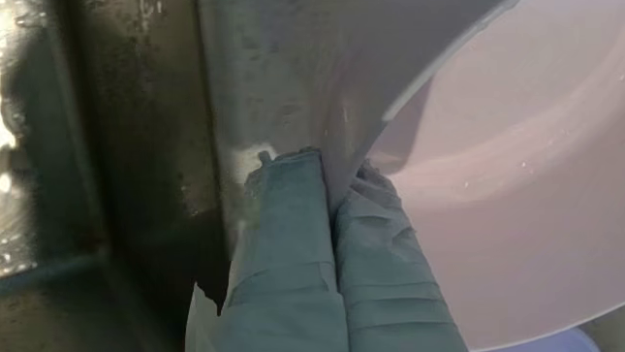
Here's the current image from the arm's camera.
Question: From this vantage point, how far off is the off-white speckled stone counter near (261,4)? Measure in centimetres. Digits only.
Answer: 17.4

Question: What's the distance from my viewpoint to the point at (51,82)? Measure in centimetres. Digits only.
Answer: 35.7

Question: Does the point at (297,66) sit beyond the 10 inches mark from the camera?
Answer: No.

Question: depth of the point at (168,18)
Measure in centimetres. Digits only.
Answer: 19.6

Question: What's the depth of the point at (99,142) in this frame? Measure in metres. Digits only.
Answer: 0.356

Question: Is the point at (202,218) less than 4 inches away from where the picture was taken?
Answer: No.

